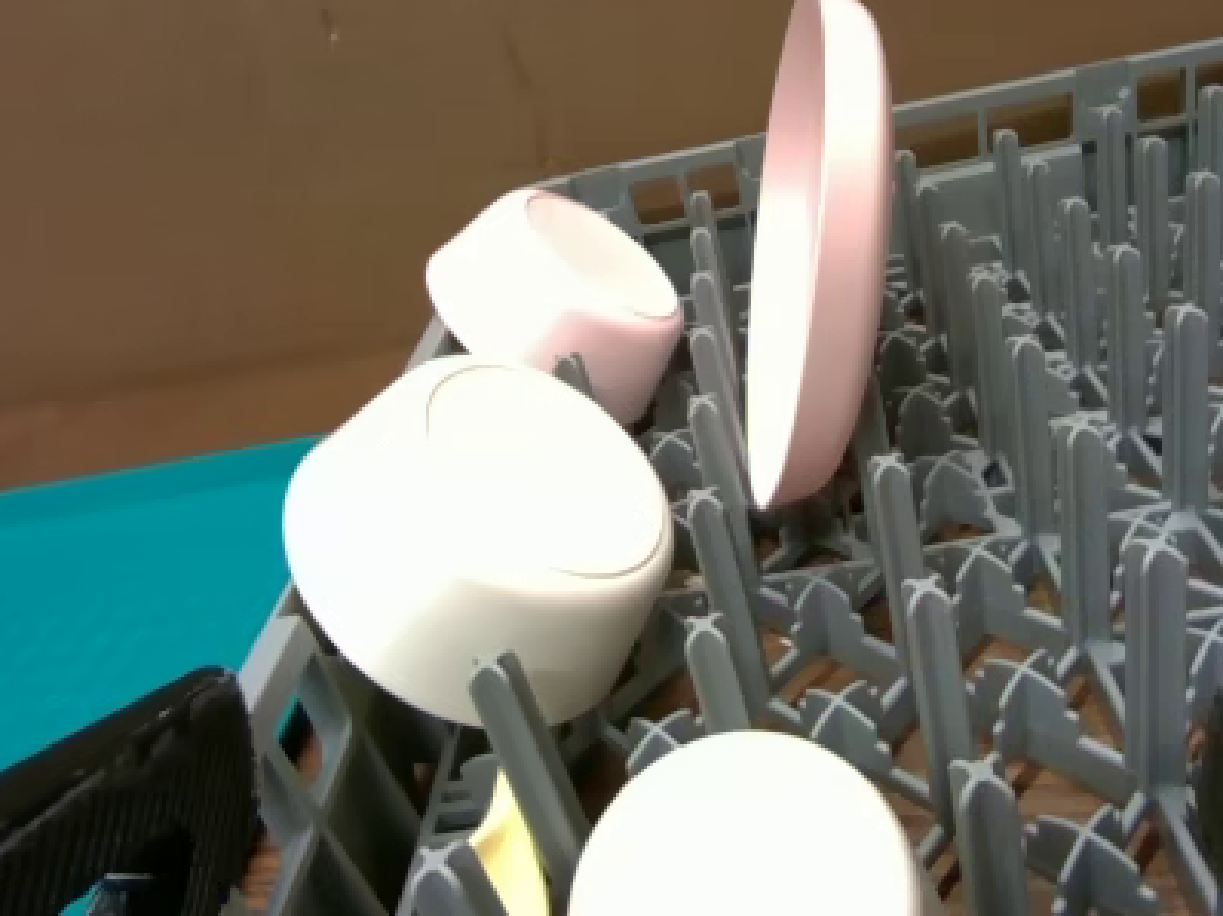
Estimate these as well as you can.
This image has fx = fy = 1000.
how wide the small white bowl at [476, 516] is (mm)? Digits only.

108

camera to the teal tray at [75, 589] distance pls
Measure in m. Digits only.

0.476

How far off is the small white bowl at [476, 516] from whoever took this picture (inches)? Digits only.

10.5

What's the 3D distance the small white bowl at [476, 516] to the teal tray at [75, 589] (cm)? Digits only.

33.2

